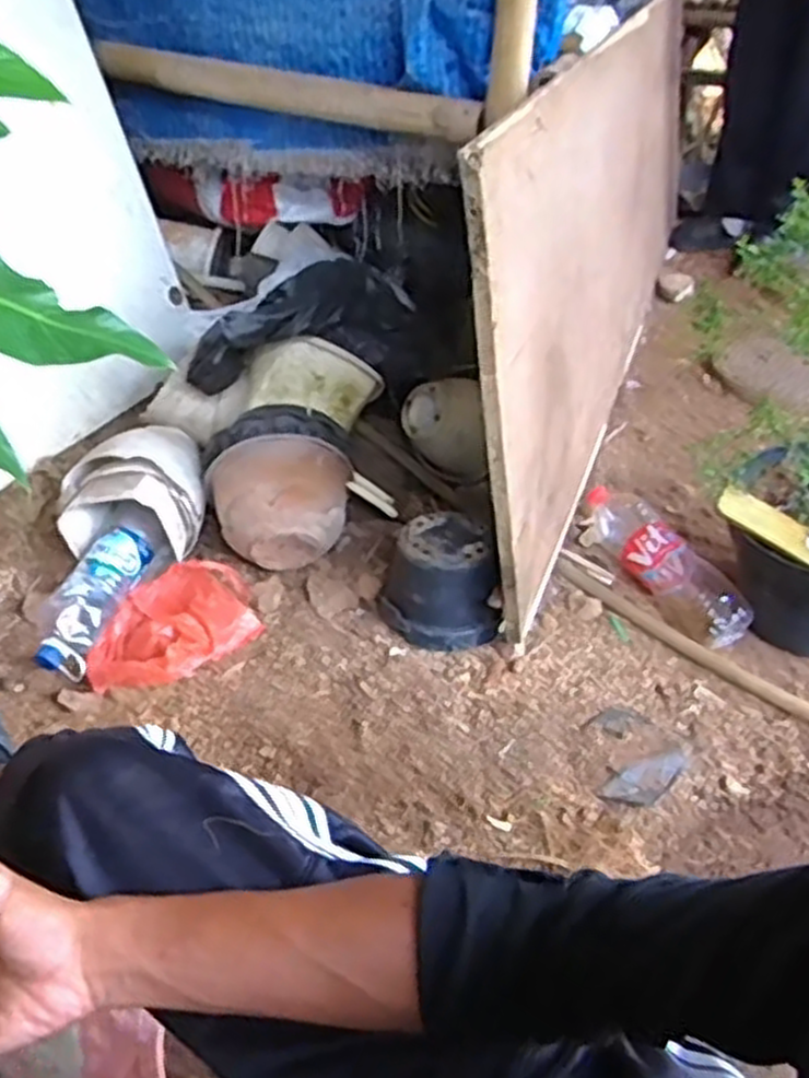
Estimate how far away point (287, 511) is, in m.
1.197
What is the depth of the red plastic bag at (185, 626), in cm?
117.5
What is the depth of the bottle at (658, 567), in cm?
126.5
